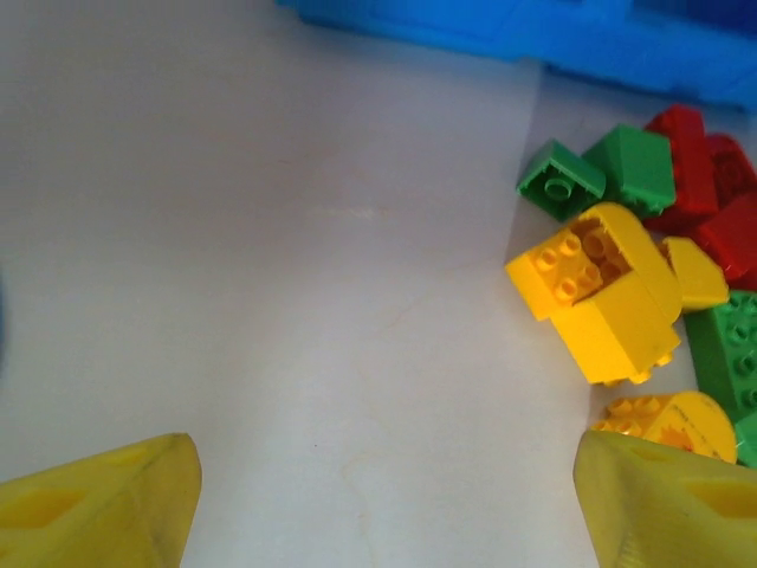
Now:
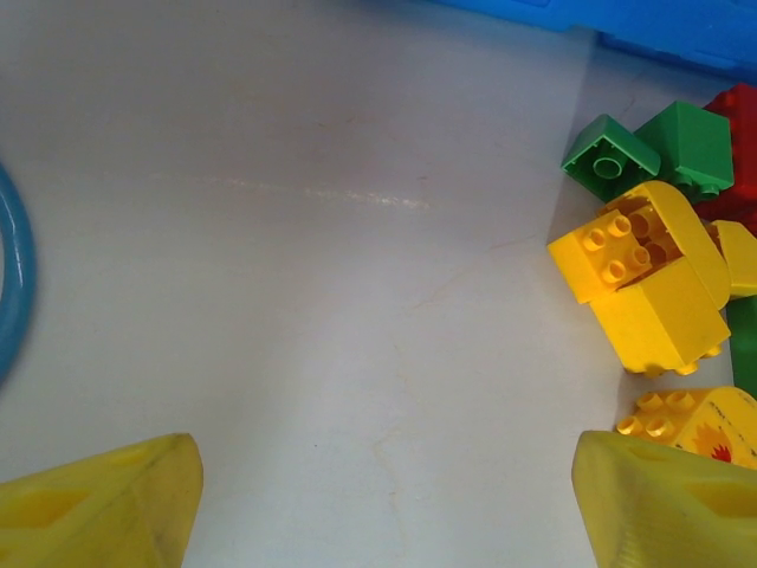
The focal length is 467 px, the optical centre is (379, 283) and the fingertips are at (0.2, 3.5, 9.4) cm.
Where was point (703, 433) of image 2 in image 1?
[667, 434]
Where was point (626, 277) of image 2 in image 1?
[578, 293]
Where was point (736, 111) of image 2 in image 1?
[674, 132]
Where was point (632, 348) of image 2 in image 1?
[591, 360]
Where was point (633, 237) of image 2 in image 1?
[584, 255]
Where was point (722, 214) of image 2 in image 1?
[669, 231]
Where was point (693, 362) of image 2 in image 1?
[646, 371]
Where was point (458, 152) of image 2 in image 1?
[415, 179]
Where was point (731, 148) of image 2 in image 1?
[672, 166]
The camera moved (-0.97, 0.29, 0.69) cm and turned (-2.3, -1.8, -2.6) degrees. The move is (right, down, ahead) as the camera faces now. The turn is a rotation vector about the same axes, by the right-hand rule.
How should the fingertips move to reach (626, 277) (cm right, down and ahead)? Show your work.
Match in image 1: (578, 293)
Lens distortion: small
With the camera's turn undone = (578, 293) rotated by (2.3, 1.8, 2.6) degrees = (595, 284)
Shift in x = 595 - 626 = -31 px
Pixels from centre = 595 - 379 = 216 px
Depth = (focal length * move right - pixels from centre * move ahead) / shift = (467 * (-0.97) - 216 * 0.69) / (-31) = (-452.99 - 149.04) / (-31) = -602.03 / (-31) = 19.4 cm
Right of the camera = (x - centre x) * depth / focal length = (626 - 379) * 19.4 / 467 = 10.3 cm
Down from the camera = (y - centre y) * depth / focal length = (277 - 283) * 19.4 / 467 = -0.2 cm
Offset = (right, down, depth) - fingertips = (10.3, -0.2, 19.4) - (0.2, 3.5, 9.4) = (10.1, -3.7, 10.0) cm
Would the fingertips close on that exact spot? no
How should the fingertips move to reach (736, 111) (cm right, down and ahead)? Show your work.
Match in image 1: (674, 132)
Lens distortion: small
With the camera's turn undone = (674, 132) rotated by (2.3, 1.8, 2.6) degrees = (706, 122)
Shift in x = 706 - 736 = -30 px
Pixels from centre = 706 - 379 = 327 px
Depth = (focal length * move right - pixels from centre * move ahead) / shift = (467 * (-0.97) - 327 * 0.69) / (-30) = (-452.99 - 225.63) / (-30) = -678.62 / (-30) = 22.6 cm
Right of the camera ~ 17.5 cm
Down from the camera ~ -8.4 cm
Offset = (right, down, depth) - fingertips = (17.5, -8.4, 22.6) - (0.2, 3.5, 9.4) = (17.3, -11.9, 13.2) cm
Would the fingertips close on that exact spot? no
